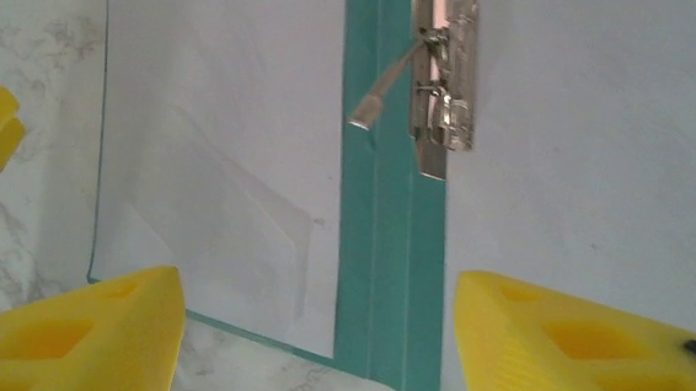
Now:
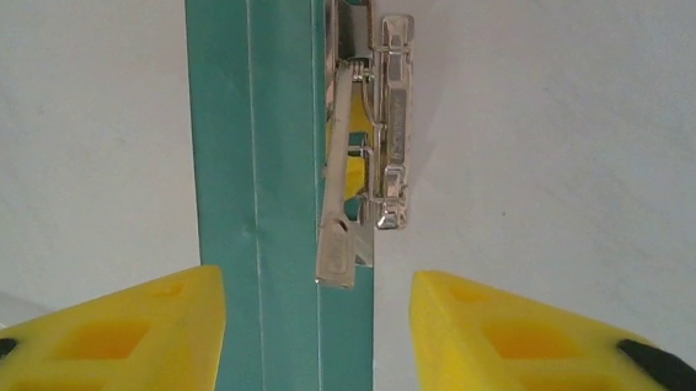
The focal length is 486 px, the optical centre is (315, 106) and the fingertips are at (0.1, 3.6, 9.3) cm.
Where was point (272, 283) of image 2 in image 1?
[381, 184]
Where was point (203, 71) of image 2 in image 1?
[352, 43]
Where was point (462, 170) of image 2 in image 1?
[516, 110]
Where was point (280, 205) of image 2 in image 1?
[389, 131]
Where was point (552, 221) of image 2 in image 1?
[606, 162]
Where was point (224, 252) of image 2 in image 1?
[354, 160]
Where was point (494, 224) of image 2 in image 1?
[549, 158]
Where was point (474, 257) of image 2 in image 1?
[529, 184]
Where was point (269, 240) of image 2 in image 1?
[381, 154]
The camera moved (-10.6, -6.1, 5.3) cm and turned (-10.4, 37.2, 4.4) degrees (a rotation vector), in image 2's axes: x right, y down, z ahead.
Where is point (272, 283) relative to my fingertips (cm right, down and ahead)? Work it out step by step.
Match in image 1: (381, 184)
Lens distortion: small
Corrected for the turn = (381, 184) rotated by (10.4, -37.2, -4.4) degrees = (44, 104)
Disparity in x = 44 - 272 = -228 px
Pixels from centre = 44 - 315 = -271 px
Depth = (focal length * move right - pixels from centre * move ahead) / disparity = (486 * (-10.6) - (-271) * 5.3) / (-228) = (-5151.6 - (-1436.3)) / (-228) = -3715.3 / (-228) = 16.3 cm
Right of the camera = (x - centre x) * depth / focal length = (272 - 315) * 16.3 / 486 = -1.4 cm
Down from the camera = (y - centre y) * depth / focal length = (283 - 106) * 16.3 / 486 = 5.9 cm
From the fingertips = (right, down, depth) - fingertips = (-1.4, 5.9, 16.3) - (0.1, 3.6, 9.3) = (-1.5, 2.3, 7.0) cm
If I closed now, would that point be between the fingertips? no
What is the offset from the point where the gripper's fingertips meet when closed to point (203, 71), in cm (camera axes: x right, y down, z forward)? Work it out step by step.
Match in image 1: (352, 43)
Lens distortion: small
Corrected for the turn = (352, 43) rotated by (10.4, -37.2, -4.4) degrees = (-18, -64)
Disparity in x = -18 - 203 = -221 px
Pixels from centre = -18 - 315 = -333 px
Depth = (focal length * move right - pixels from centre * move ahead) / disparity = (486 * (-10.6) - (-333) * 5.3) / (-221) = (-5151.6 - (-1764.9)) / (-221) = -3386.7 / (-221) = 15.3 cm
Right of the camera = (x - centre x) * depth / focal length = (203 - 315) * 15.3 / 486 = -3.5 cm
Down from the camera = (y - centre y) * depth / focal length = (71 - 106) * 15.3 / 486 = -1.1 cm
From the fingertips = (right, down, depth) - fingertips = (-3.5, -1.1, 15.3) - (0.1, 3.6, 9.3) = (-3.6, -4.7, 6.0) cm
If I closed now, would that point be between the fingertips? no
